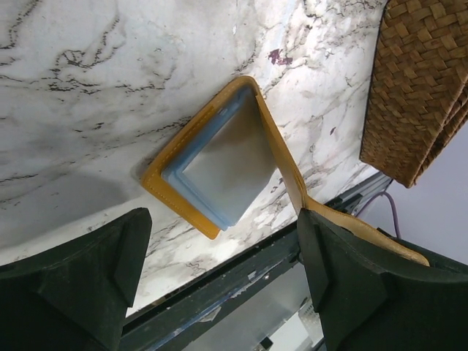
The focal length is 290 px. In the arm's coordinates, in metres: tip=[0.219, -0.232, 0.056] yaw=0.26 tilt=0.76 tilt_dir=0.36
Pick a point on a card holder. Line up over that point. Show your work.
Card holder: pixel (153, 182)
Spot straight below the gripper: (184, 180)
Gap right in the image ≈ -0.015 m
Gap up in the image ≈ 0.005 m
Image right, in the arm's axes = (cos(yaw), sin(yaw)) = (cos(0.26), sin(0.26)) = (0.966, 0.257)
Image up, in the arm's axes = (-sin(yaw), cos(yaw)) = (-0.257, 0.966)
Move = gap right * image right + gap up * image up = -0.015 * (0.966, 0.257) + 0.005 * (-0.257, 0.966) = (-0.016, 0.001) m
Target = tip + move = (0.219, -0.232) + (-0.016, 0.001) = (0.203, -0.231) m
Distance to move = sqrt((-0.016)^2 + 0.001^2) = 0.016 m
Lined up to begin with (within 0.02 m)? 0.016 < 0.02, so yes
